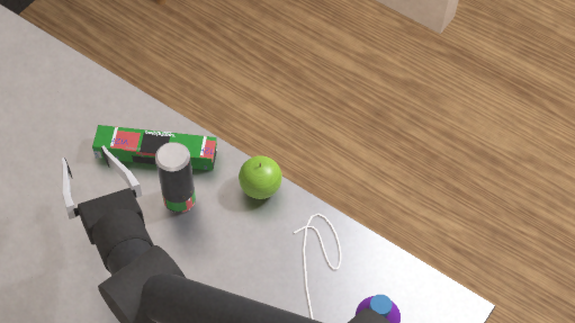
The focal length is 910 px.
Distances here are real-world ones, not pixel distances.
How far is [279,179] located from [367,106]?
124.7 cm

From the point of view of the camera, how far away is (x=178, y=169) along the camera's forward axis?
136.7 cm

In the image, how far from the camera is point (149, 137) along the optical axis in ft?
4.965

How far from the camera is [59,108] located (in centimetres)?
158.7

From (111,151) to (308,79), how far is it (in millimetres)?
1285

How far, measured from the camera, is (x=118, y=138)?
1.511 meters

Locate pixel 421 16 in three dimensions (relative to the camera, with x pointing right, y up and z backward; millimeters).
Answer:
(412, 447, -2816)

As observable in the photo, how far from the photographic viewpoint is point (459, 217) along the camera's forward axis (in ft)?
8.096

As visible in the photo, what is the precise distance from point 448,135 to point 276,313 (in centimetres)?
169.9

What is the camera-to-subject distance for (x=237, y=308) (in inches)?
40.48

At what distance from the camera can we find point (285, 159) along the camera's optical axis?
8.407 ft

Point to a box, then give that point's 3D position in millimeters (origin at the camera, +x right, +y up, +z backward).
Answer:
(147, 144), at (-232, 28, -1506)

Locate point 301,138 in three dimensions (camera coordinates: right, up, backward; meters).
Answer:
(0.039, 0.064, -2.601)

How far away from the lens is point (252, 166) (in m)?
1.452

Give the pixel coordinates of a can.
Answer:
[176, 177]

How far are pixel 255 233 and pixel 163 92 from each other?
130.6 cm
